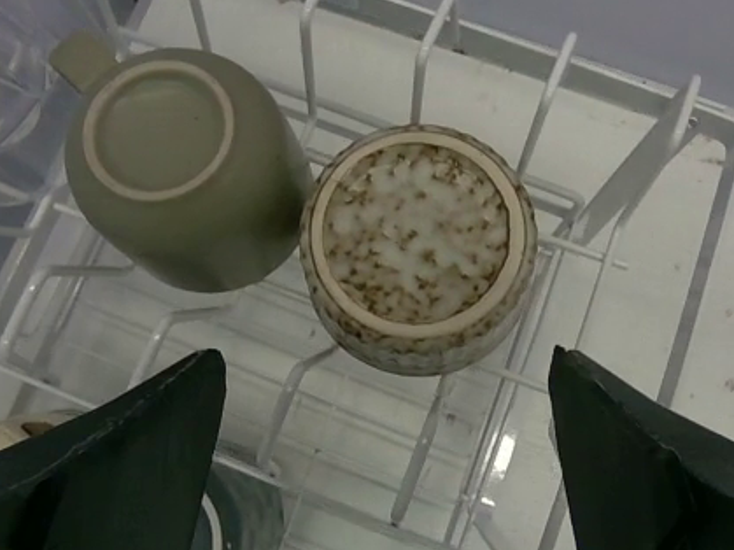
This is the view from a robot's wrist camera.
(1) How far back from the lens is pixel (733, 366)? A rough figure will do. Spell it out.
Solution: forty-two centimetres
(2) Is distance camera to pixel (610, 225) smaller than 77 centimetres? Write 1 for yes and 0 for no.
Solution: 1
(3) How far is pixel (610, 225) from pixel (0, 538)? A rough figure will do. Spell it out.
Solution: forty-four centimetres
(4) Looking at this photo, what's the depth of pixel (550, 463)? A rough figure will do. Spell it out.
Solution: forty-two centimetres
